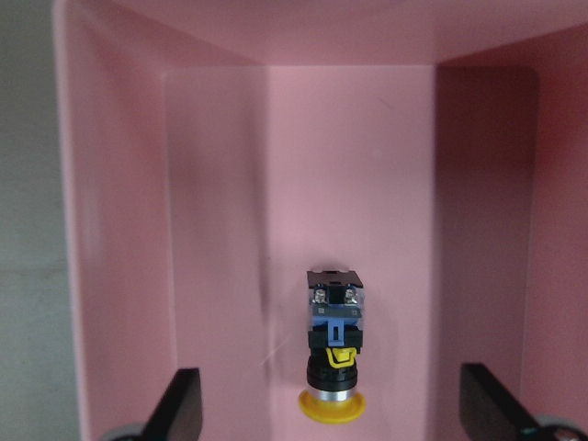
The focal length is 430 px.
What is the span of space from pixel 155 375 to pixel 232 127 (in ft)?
0.485

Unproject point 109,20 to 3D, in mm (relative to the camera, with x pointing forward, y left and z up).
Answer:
(170, 74, 81)

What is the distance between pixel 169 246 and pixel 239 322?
6.3 cm

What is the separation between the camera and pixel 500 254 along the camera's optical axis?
0.862 feet

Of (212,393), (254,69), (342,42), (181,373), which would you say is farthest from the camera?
(212,393)

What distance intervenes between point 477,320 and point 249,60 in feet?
0.682

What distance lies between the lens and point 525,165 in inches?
10.13

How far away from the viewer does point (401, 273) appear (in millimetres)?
262

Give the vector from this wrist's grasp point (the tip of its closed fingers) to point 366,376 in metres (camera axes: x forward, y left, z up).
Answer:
(0.108, -0.032, -0.039)

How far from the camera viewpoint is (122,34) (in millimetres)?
185

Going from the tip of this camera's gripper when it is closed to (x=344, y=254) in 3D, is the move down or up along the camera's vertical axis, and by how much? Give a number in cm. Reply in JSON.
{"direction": "up", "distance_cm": 3.8}

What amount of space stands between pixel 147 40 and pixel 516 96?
0.208m

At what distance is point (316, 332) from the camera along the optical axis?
8.89 inches

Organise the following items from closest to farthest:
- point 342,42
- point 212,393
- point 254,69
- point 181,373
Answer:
point 181,373, point 342,42, point 254,69, point 212,393

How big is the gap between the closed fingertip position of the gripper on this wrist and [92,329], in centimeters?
9.9

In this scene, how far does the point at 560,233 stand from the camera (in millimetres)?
240

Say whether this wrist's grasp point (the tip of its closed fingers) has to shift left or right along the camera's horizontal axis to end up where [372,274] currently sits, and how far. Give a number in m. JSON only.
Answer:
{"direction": "right", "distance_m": 0.035}

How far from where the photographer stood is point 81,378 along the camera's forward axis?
0.171 m

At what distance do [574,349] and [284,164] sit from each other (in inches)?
7.50

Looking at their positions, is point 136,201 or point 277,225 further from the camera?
point 277,225

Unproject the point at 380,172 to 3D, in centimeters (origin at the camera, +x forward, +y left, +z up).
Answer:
(25.5, -5.1, 3.0)

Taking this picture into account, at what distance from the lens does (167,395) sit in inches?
4.94

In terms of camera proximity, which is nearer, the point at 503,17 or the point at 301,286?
the point at 503,17

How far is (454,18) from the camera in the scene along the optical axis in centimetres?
18.7

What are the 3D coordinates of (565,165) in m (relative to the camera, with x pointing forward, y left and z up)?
(0.236, -0.150, 0.031)

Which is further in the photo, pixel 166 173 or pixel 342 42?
pixel 166 173

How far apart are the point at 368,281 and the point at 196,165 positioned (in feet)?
0.410
